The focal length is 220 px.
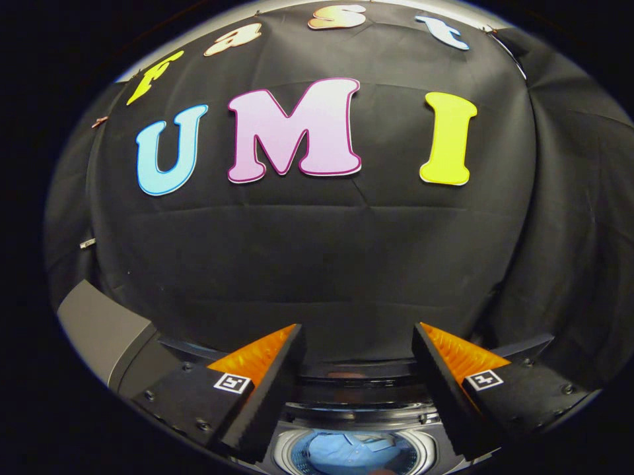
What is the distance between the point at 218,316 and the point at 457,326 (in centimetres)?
94.5

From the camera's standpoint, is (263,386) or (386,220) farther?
(386,220)

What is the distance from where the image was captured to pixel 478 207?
1.639 feet

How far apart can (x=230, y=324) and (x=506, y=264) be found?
1.078m

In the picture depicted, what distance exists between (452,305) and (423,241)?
326mm

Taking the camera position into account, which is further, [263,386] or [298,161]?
[298,161]

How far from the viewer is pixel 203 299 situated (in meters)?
0.720

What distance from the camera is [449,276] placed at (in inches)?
22.85

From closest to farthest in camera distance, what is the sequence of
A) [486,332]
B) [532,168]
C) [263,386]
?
[263,386]
[532,168]
[486,332]

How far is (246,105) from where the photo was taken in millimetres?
481

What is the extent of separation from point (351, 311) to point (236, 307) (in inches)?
16.14

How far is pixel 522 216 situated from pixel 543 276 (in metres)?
0.250

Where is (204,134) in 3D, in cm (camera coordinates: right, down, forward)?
(-36.2, -35.4, 52.2)

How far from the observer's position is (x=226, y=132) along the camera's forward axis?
515 mm

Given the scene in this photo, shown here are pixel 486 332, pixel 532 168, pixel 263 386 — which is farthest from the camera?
pixel 486 332

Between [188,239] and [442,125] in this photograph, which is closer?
[442,125]

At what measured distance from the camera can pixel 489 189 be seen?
47.5 centimetres

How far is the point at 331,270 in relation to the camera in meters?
0.614

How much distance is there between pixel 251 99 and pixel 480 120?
669mm

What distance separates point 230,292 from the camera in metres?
0.687

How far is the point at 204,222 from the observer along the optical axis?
614mm

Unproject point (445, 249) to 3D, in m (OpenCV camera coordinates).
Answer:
(0.373, 0.037, 0.554)

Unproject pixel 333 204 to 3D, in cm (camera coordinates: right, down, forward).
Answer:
(4.0, -9.7, 55.2)
